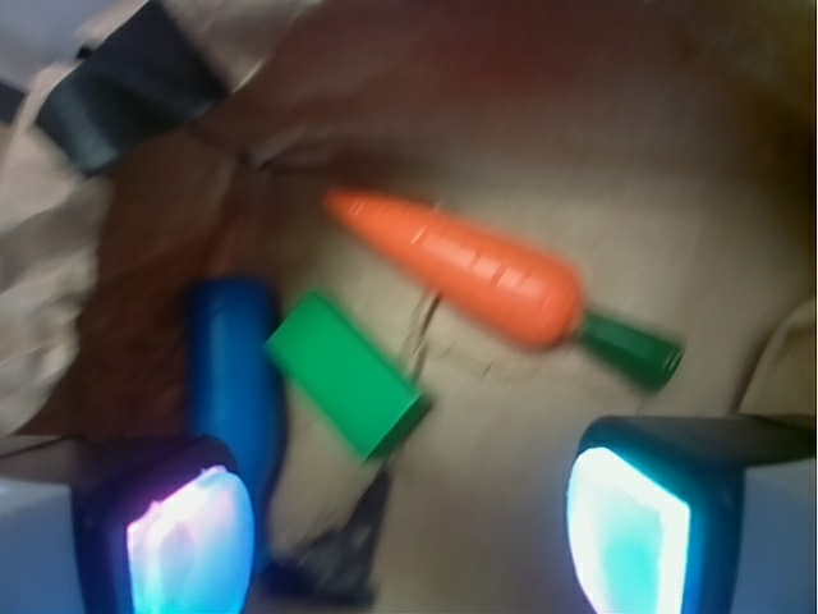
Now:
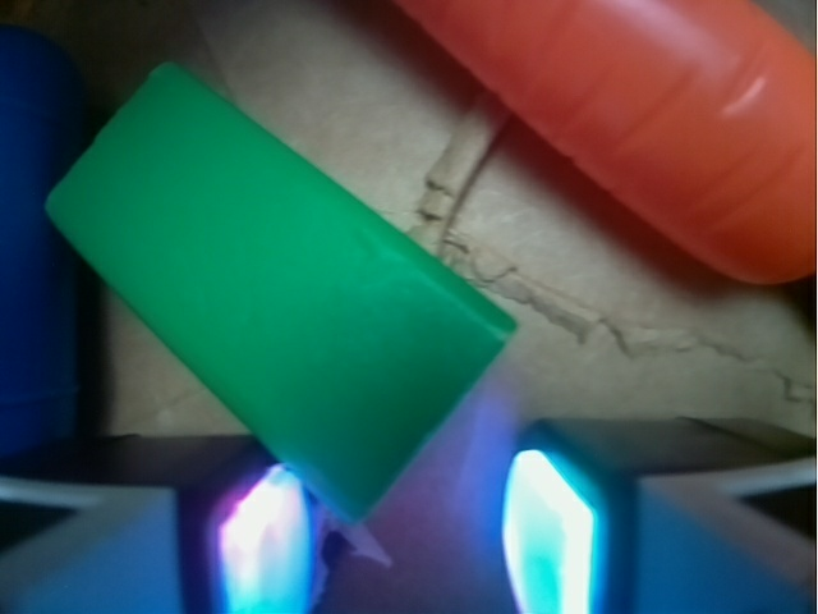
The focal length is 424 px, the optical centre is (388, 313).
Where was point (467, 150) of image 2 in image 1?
[426, 301]
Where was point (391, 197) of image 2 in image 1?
[400, 323]
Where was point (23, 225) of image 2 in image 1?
[264, 353]
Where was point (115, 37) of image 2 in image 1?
[279, 262]
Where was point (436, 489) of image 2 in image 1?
[430, 443]
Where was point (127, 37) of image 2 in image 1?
[284, 262]
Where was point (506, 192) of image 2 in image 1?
[446, 316]
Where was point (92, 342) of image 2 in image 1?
[286, 393]
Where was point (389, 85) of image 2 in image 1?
[394, 276]
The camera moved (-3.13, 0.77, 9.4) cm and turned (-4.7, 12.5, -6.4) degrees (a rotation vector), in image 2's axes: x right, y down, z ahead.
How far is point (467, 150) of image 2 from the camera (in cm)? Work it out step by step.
In image 1: (426, 301)
Lens distortion: small
Corrected for the turn = (426, 301) rotated by (4.7, -12.5, 6.4) degrees = (336, 265)
Parallax in x = 336 - 467 = -131 px
Pixels from centre = 336 - 388 = -52 px
Depth = (focal length * move right - pixels from centre * move ahead) / parallax = (424 * (-3.13) - (-52) * 9.4) / (-131) = (-1327.12 - (-488.8)) / (-131) = -838.32 / (-131) = 6.4 cm
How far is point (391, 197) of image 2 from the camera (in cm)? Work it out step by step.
In image 1: (400, 323)
Lens distortion: small
Corrected for the turn = (400, 323) rotated by (4.7, -12.5, 6.4) degrees = (307, 284)
Parallax in y = 284 - 197 = 87 px
Pixels from centre = 284 - 313 = -29 px
Depth = (focal length * move down - pixels from centre * move ahead) / parallax = (424 * 0.77 - (-29) * 9.4) / 87 = (326.48 - (-272.6)) / 87 = 599.08 / 87 = 6.9 cm
